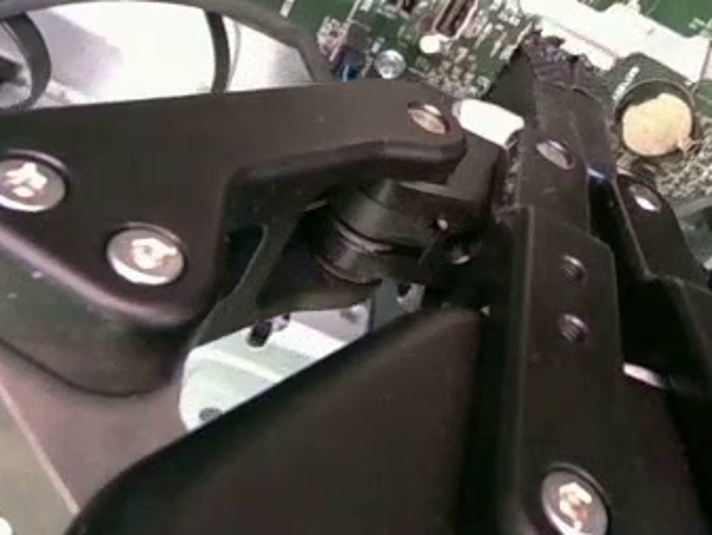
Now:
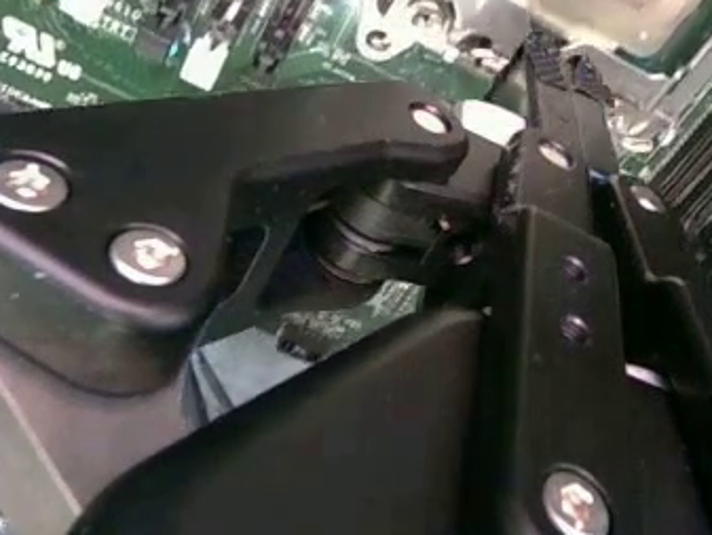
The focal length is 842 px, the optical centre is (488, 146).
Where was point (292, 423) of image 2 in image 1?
on the gripper
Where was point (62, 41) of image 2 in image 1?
out of view
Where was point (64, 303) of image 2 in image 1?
on the gripper
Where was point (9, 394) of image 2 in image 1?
on the gripper
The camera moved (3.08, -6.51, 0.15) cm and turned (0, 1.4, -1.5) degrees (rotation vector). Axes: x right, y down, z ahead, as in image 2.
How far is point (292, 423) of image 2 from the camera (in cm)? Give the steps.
Same point in image 1: it moves with the camera, so can't triangulate
Estimated depth ≈ 6.5 cm
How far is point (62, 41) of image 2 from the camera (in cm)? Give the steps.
Same point in image 1: out of view, so can't triangulate
Estimated depth ≈ 18.0 cm
